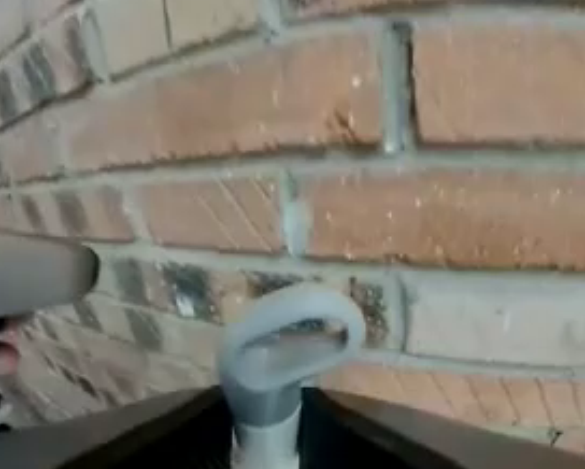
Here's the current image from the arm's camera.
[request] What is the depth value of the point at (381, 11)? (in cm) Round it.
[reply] 12 centimeters.
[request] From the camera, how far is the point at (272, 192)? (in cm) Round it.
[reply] 17 centimeters.
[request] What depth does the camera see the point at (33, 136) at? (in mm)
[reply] 232 millimeters.
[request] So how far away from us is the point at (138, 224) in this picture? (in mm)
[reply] 224 millimeters.
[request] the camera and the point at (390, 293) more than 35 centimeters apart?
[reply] Nope.
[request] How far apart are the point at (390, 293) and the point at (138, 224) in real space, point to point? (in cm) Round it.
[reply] 18 centimeters.
